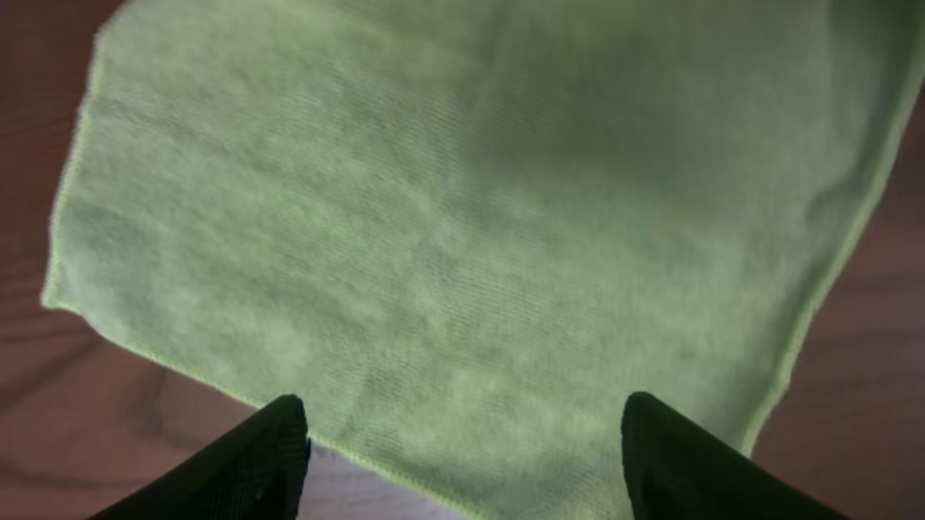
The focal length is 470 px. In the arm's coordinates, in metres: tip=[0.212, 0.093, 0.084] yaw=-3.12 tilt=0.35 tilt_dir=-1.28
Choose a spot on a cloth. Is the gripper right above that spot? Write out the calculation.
Cloth: pixel (454, 215)
Where the gripper would land: (482, 322)
Gap right in the image ≈ -0.011 m
Gap up in the image ≈ 0.042 m
Image right, in the arm's axes = (cos(yaw), sin(yaw)) = (cos(-3.12), sin(-3.12)) = (-1.000, -0.022)
Image up, in the arm's axes = (-sin(yaw), cos(yaw)) = (0.022, -1.000)
Move = gap right × image right + gap up × image up = -0.011 × (-1.000, -0.022) + 0.042 × (0.022, -1.000) = (0.012, -0.042) m
Target = tip + move = (0.212, 0.093) + (0.012, -0.042) = (0.224, 0.051) m
Distance to move = √(0.012² + (-0.042)²) = 0.044 m
Lined up (within 0.02 m)? 0.044 ≥ 0.02, so no
